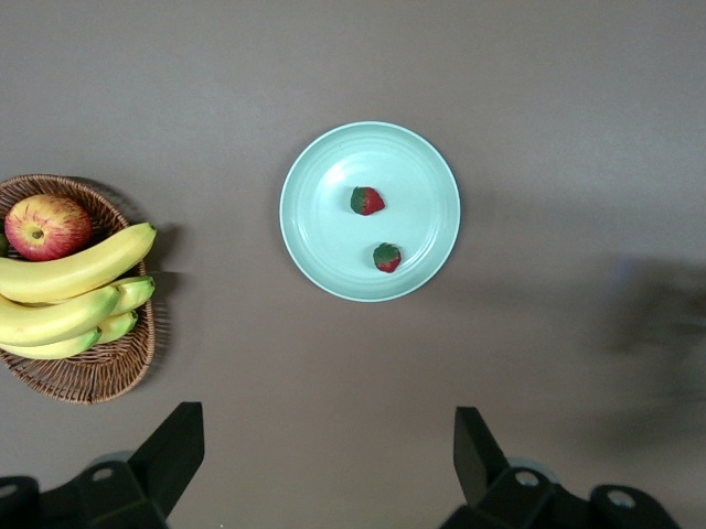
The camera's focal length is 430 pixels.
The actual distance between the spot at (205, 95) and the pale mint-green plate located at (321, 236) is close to 20.0cm.
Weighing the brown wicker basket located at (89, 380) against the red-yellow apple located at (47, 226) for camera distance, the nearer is the red-yellow apple.
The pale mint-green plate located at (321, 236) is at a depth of 49.5cm.
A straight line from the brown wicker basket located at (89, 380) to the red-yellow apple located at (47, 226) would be 21.3cm long.
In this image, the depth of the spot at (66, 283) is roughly 43.2cm.
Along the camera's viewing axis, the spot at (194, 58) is 45.9cm out.
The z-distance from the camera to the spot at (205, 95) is 46.8cm.
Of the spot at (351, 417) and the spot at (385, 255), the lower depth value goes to the spot at (385, 255).
